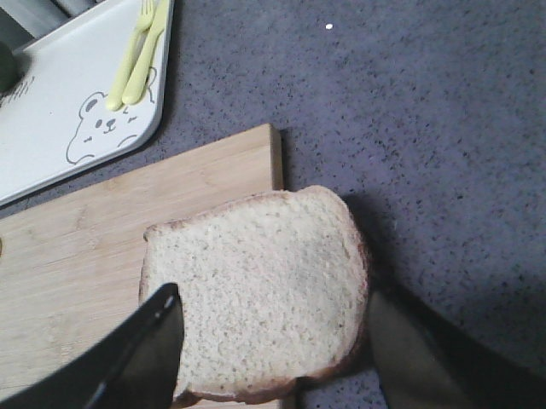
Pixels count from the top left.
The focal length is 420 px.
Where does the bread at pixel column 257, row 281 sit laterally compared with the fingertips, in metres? left 0.010
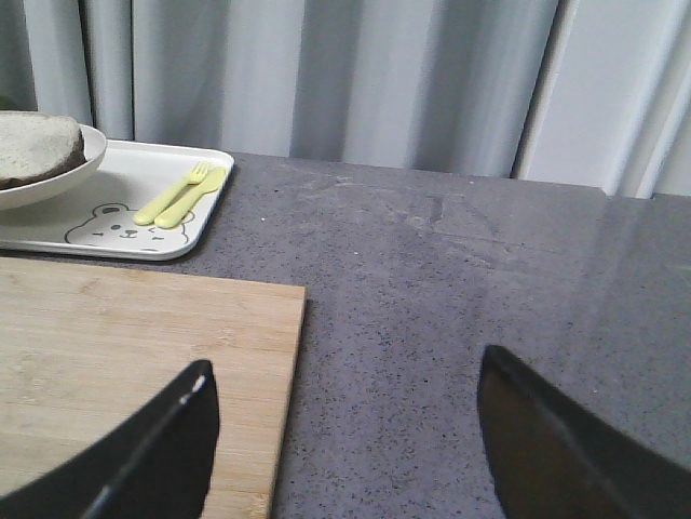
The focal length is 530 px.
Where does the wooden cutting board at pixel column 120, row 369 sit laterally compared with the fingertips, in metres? left 0.153
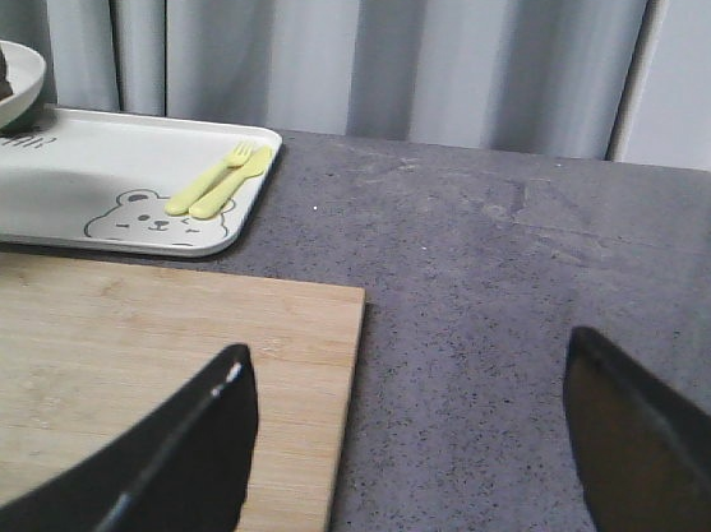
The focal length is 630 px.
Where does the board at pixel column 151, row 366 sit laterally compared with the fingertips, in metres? left 0.153
